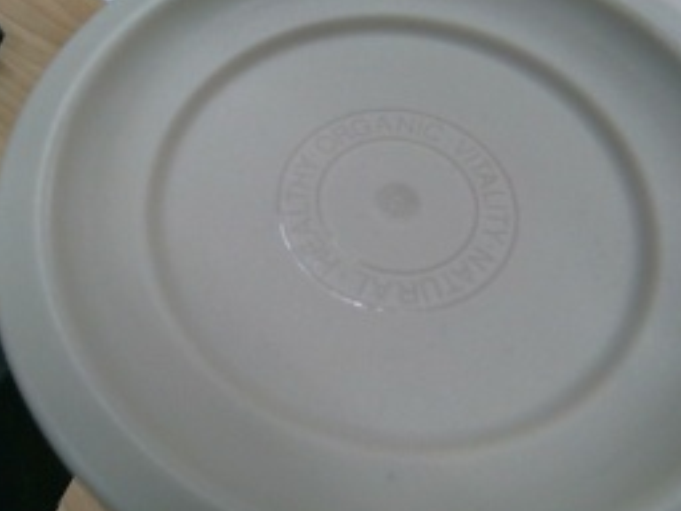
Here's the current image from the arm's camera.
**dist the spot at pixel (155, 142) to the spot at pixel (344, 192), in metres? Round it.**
Looks like 0.03 m.

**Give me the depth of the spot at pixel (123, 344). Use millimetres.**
64 mm, roughly.

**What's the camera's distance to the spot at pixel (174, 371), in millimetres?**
The camera is 65 mm from the spot at pixel (174, 371).

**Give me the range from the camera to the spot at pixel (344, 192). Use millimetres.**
It's roughly 79 mm from the lens.

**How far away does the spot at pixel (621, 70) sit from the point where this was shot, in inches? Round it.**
Somewhere near 3 in.

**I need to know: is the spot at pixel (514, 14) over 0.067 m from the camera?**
Yes.

